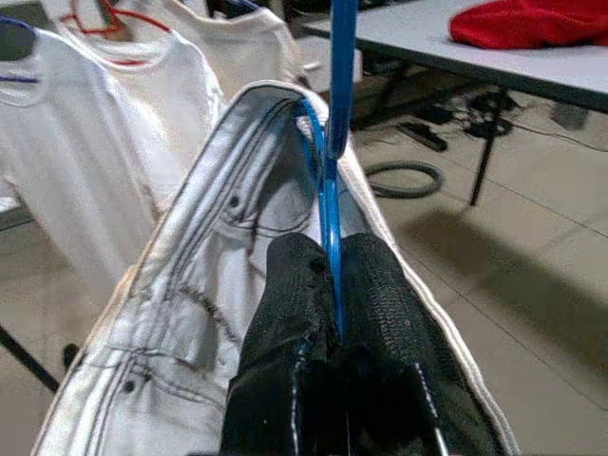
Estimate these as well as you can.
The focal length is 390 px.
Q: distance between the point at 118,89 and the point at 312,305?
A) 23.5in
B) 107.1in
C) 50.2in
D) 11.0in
A)
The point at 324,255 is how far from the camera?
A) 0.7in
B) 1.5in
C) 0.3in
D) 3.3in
D)
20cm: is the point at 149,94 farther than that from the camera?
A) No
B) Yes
B)
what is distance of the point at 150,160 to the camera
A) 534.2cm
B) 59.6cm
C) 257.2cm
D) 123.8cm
B)
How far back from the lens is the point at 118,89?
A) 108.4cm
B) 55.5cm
B)
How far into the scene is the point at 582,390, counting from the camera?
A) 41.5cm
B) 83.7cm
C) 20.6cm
B)
